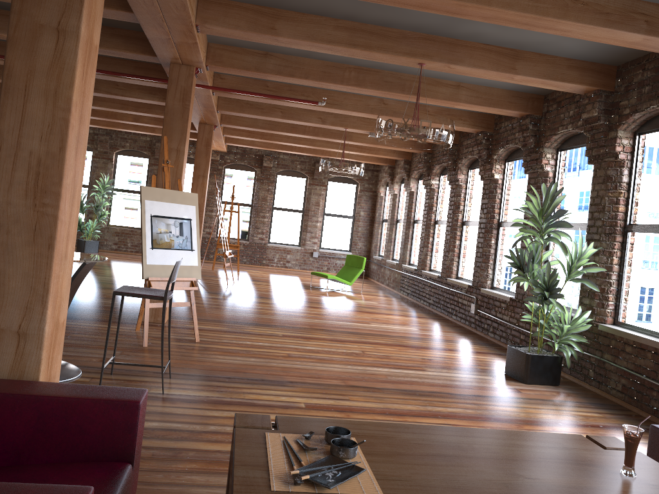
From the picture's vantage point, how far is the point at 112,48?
6.64 m

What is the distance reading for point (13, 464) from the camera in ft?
7.15

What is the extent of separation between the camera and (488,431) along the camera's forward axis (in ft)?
8.24

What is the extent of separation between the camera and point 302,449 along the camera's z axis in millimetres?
2069

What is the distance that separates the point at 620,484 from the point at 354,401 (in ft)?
8.76

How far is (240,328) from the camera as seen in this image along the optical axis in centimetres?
700

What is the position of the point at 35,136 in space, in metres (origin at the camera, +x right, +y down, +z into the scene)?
(-1.24, -0.36, 2.40)

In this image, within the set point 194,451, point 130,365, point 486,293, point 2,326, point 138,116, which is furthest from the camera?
point 138,116

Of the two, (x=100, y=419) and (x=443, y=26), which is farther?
(x=443, y=26)

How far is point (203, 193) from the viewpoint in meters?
11.1

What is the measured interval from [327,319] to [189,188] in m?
8.81

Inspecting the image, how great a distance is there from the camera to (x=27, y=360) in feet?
7.87

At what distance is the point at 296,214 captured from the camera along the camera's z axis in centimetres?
1641

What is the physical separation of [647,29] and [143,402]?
176 inches

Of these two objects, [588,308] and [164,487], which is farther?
[588,308]

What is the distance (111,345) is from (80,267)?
152cm

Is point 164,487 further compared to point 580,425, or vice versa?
point 580,425

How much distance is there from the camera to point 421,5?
4.35 m

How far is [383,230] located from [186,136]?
9819 millimetres

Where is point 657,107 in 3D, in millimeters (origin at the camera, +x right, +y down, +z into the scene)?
(3080, -1067, 5356)

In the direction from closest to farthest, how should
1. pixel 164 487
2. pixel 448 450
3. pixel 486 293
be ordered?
pixel 448 450 < pixel 164 487 < pixel 486 293

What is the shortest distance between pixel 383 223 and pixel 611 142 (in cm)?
1018

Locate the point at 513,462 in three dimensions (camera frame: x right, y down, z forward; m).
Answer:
(0.71, 0.93, 2.18)
